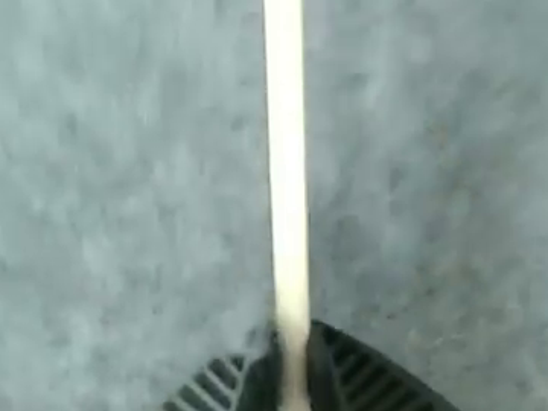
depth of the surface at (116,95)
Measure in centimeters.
15.8 cm

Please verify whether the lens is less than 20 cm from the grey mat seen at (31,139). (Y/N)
Y

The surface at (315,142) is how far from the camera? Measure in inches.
6.6 in

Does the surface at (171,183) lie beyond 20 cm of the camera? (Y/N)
N

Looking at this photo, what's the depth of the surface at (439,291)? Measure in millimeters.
175 mm

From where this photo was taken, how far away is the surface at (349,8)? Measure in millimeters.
169 mm

